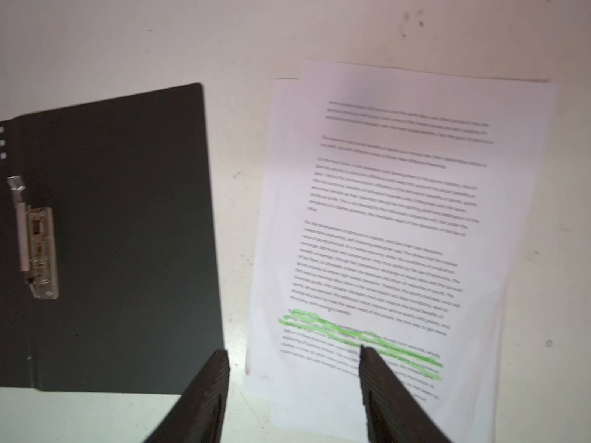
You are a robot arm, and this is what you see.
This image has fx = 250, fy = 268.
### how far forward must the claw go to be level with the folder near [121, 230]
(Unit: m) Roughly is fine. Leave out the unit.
0.18

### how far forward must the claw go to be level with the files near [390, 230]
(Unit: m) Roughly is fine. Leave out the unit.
0.14

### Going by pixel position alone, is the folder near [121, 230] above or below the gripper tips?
above

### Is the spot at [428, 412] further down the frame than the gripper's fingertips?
yes

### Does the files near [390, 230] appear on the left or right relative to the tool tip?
right

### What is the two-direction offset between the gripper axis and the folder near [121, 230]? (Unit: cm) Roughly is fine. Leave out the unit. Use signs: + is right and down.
(-18, 5)

